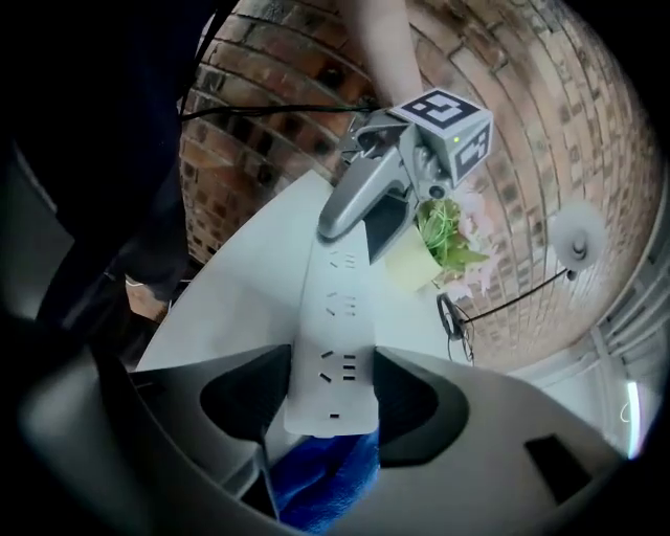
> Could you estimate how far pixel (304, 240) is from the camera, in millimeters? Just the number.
176
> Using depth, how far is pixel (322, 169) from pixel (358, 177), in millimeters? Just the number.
211
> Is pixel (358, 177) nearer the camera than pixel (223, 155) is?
yes
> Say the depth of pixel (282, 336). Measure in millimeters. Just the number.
111
